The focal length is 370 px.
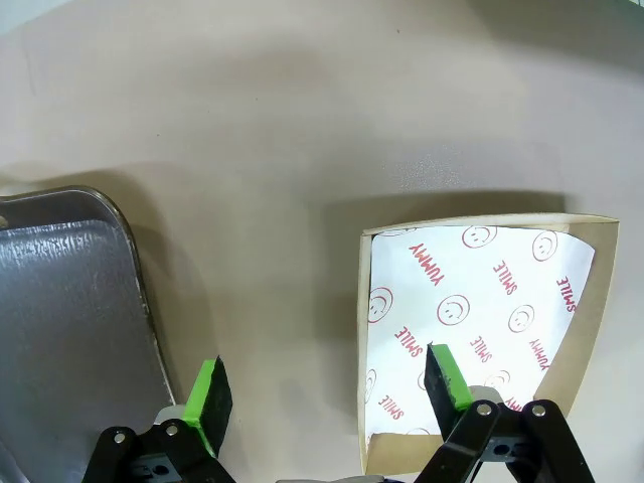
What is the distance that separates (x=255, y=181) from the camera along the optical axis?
0.159 meters

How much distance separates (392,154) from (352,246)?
46 mm

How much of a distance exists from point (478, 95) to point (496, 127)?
1.8 centimetres

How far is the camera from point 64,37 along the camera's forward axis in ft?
0.441

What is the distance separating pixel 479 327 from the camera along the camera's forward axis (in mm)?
179

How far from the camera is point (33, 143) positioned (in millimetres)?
149

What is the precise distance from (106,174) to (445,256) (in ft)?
0.560

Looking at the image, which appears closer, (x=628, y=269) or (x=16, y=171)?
(x=16, y=171)

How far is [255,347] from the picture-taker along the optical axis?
0.183m

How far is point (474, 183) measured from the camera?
16.0 centimetres

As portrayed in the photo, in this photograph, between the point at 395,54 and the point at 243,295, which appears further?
the point at 243,295

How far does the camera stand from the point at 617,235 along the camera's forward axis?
0.133m

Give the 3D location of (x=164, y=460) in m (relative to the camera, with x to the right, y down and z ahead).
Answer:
(-0.043, 0.059, 0.081)

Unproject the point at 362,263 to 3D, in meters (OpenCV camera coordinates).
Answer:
(0.018, 0.007, 0.155)

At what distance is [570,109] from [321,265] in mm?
154

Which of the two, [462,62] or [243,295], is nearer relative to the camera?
[462,62]

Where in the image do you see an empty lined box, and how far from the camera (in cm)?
[593, 292], 15.5 cm

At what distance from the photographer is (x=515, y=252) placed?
0.545ft
